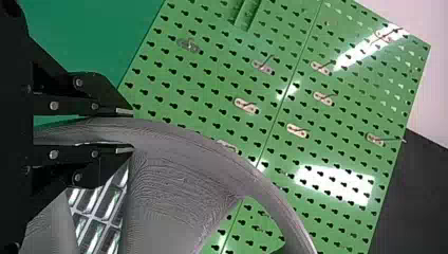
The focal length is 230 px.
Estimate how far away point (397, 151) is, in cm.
83.7
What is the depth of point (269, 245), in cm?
72.3
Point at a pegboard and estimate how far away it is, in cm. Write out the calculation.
Position in the image: (319, 65)
Endpoints: (153, 25), (394, 159)
Size in pixels = √((394 - 153)² + (159 - 25)²) = 276 px
True size ≈ 96.4 cm
Distance = focal length × true size / size in pixels = 230 × 96.4 / 276 = 80.3 cm
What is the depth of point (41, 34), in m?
0.67
